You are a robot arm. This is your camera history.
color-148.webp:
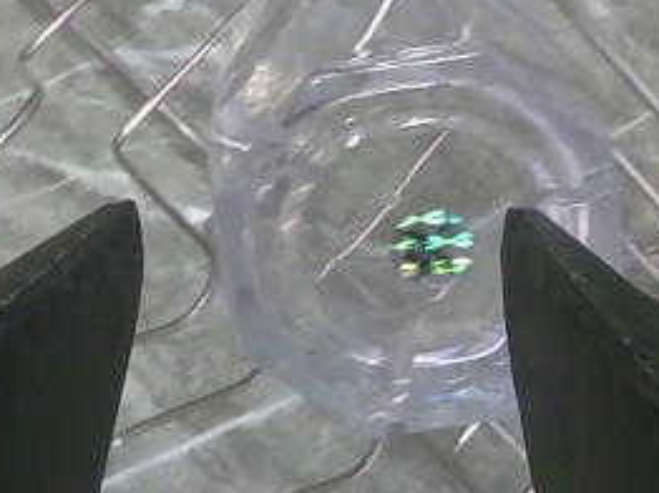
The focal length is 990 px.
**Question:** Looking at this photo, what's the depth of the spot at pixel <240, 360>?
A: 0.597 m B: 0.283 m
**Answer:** B

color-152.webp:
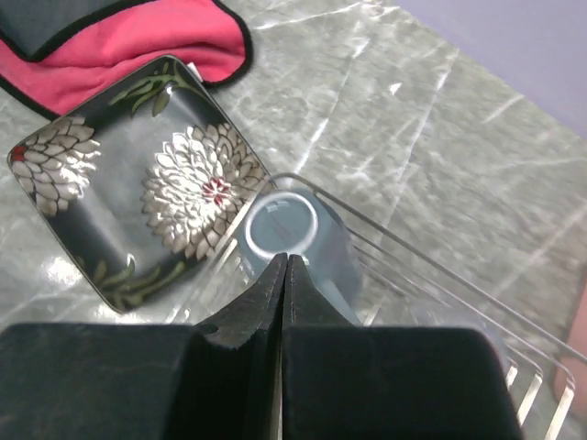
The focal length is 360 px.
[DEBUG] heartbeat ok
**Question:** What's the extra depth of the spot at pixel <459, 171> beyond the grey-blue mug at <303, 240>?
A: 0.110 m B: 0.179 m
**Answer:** B

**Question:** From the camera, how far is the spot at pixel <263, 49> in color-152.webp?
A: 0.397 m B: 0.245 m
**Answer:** A

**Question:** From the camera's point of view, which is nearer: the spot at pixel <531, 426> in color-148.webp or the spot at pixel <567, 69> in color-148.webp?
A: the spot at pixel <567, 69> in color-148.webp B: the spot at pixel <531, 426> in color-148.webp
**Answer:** B

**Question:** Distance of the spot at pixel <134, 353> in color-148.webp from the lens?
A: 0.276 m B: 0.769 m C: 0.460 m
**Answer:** A

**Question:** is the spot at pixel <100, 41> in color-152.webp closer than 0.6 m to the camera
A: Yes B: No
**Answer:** A

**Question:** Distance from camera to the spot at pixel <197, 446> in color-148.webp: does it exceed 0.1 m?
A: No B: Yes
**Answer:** B

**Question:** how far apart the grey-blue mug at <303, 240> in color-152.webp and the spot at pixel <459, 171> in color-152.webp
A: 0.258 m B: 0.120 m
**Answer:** A

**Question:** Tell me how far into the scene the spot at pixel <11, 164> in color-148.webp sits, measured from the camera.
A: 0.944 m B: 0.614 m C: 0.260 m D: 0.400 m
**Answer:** C

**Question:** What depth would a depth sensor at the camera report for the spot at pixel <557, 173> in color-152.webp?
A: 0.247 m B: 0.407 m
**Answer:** B

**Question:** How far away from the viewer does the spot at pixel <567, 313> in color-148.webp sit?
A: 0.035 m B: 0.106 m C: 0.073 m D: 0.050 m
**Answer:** B

